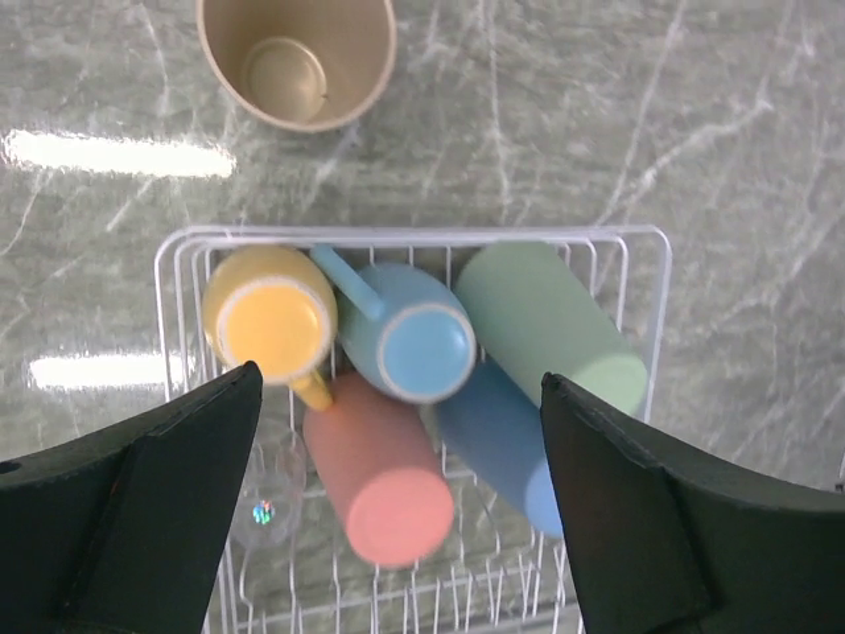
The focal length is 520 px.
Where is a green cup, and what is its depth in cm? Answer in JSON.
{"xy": [538, 322], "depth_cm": 30.4}
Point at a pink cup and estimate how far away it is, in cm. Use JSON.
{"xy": [367, 443], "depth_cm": 29.6}
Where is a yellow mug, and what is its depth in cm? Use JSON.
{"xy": [268, 300], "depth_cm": 25.7}
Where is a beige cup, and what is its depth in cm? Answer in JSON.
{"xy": [306, 65], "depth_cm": 34.9}
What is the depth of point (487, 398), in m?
0.37
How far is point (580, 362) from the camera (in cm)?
27.6
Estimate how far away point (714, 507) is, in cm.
6.2
